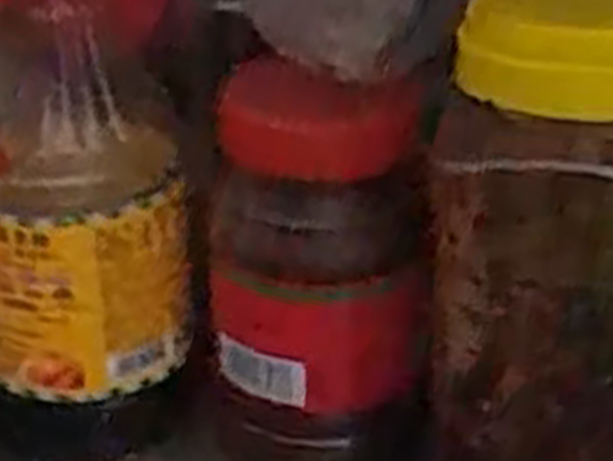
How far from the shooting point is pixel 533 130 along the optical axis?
0.424 meters

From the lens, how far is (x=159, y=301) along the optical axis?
0.548 metres

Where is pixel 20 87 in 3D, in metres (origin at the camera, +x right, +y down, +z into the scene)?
(-0.112, -0.056, 0.527)

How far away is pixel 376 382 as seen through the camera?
0.518m

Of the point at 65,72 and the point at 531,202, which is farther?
the point at 65,72

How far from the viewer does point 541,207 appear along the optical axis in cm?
43.8

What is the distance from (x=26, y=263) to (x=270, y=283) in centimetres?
9.8

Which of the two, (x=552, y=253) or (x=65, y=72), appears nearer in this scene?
(x=552, y=253)

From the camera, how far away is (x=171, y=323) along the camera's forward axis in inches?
21.69

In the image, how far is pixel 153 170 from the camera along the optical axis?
21.04 inches

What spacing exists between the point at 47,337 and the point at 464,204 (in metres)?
0.194

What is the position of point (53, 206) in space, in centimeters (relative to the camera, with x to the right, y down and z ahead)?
(-10.0, -1.0, 52.8)

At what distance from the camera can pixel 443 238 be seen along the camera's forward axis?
1.538ft

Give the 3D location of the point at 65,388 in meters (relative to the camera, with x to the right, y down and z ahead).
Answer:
(-0.100, 0.065, 0.554)

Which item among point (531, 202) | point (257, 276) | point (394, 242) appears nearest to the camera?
point (531, 202)

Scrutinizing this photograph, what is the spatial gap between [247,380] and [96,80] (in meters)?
0.134

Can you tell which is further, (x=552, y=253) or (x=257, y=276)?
(x=257, y=276)

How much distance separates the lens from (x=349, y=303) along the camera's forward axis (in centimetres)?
51.7

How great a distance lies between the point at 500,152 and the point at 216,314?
0.165 metres

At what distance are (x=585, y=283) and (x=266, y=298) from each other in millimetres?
138

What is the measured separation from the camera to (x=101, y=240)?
527 mm

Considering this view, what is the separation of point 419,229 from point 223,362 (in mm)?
119

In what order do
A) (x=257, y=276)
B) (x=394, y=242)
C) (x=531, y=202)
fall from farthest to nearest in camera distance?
(x=257, y=276) > (x=394, y=242) > (x=531, y=202)
